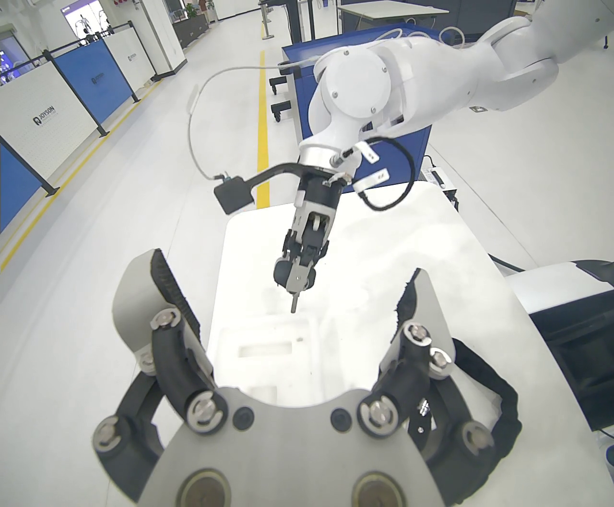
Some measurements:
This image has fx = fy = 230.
> dist point (66, 168) to point (119, 160) (feet)? A rough figure will do.
3
> What is the direct line distance between point (178, 266) and point (336, 232) (feet)? A rough figure will do.
4
> Point (119, 160) and point (336, 232): which one is nearer to the camera?
point (336, 232)
> Guess how far point (66, 168) is from the lens. (in feet) A rough figure will do.
9
> Estimate the real-world distance between point (323, 45) and point (512, 197). (in feet) A rough figure will do.
4
> Let me know the depth of point (323, 45). (in feet) A rough figure will do.
3
> What's the z-distance of point (178, 266) from the camera (feet)? A rough figure will do.
5
> Which one is farther, camera-wise: point (142, 299) or point (512, 197)?
point (512, 197)
